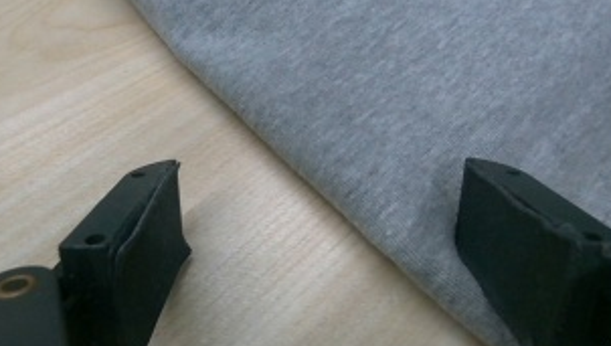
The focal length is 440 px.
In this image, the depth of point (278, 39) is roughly 12 centimetres.
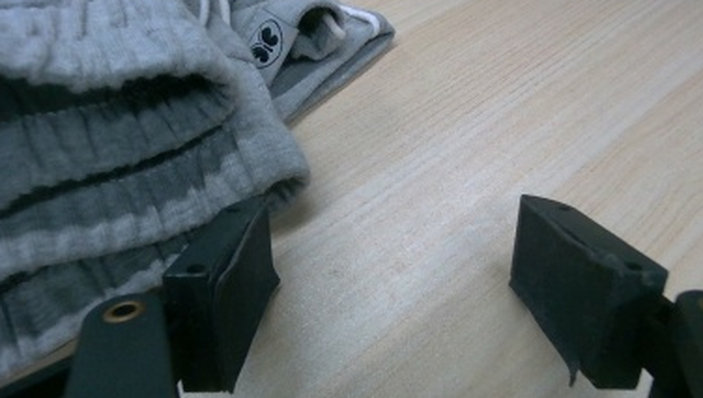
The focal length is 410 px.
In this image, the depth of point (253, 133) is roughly 10 centimetres.
